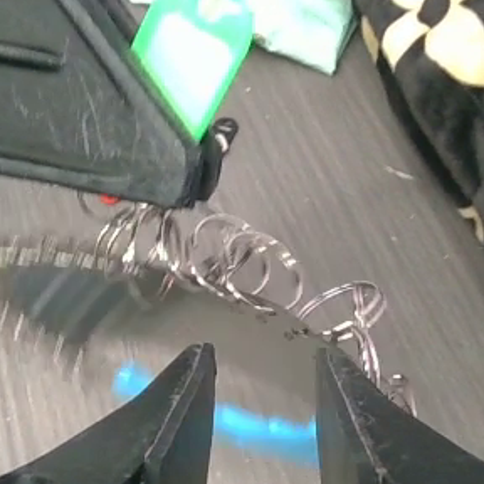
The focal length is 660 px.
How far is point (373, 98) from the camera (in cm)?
58.1
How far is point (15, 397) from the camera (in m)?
0.48
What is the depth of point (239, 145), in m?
0.57
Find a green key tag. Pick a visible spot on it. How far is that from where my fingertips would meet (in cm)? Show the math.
Where the fingertips would meet: at (263, 360), depth ≈ 14.9 cm
Green key tag: at (194, 37), depth ≈ 12.8 cm
Ahead = object depth - fingertip depth = 12.8 - 14.9 = -2.1 cm
Right of the fingertips ≈ -1.3 cm
Down from the fingertips ≈ -6.5 cm
Straight-line distance = √(ahead² + right² + down²) = √((-2.1)² + (-1.3)² + (-6.5)²) = 7.0 cm
